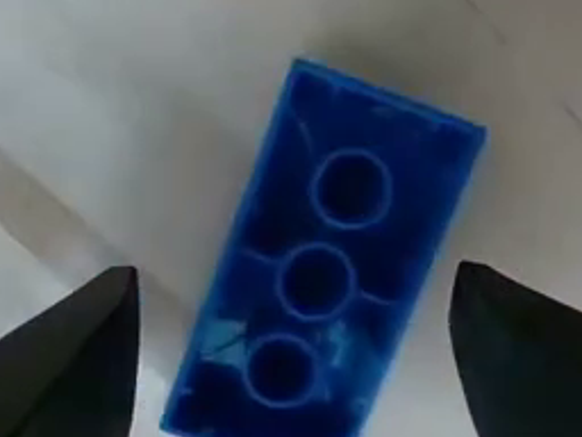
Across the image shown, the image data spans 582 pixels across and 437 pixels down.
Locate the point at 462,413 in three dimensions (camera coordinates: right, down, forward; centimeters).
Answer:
(3.3, 3.8, 15.1)

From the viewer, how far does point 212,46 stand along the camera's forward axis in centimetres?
13.4

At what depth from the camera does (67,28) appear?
132 millimetres

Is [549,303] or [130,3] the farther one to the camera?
[130,3]

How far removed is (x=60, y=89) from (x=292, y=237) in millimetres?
53

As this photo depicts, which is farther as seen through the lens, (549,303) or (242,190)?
(242,190)

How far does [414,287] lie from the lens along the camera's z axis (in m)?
0.122

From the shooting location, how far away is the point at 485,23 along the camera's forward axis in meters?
0.137

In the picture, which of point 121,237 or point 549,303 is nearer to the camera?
point 549,303

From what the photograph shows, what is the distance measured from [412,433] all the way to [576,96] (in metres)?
0.072

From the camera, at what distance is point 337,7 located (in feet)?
0.441

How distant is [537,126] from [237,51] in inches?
2.27

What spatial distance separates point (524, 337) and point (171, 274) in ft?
0.242

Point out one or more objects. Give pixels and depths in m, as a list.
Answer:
- blue block [321,281]: 0.121 m

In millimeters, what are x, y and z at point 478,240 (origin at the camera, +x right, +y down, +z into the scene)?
(35, 4, 144)

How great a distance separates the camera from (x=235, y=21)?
134mm

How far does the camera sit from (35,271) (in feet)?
0.459

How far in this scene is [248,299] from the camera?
12.2 centimetres
